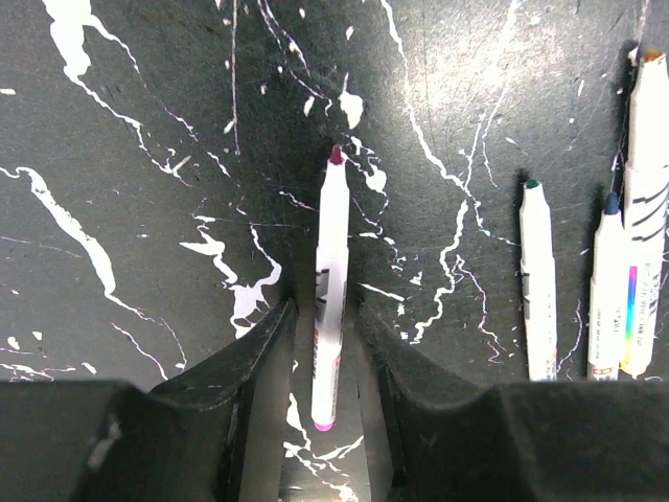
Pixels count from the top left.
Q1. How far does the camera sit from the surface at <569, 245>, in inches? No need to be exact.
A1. About 5 in.

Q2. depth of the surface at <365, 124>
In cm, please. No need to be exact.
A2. About 11 cm.

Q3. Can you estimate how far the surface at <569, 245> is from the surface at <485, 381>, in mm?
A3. About 75 mm.

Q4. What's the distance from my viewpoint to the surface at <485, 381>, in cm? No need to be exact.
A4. About 18 cm.

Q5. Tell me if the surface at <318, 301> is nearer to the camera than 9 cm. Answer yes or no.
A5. No.

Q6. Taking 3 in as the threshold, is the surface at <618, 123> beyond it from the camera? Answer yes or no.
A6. Yes.

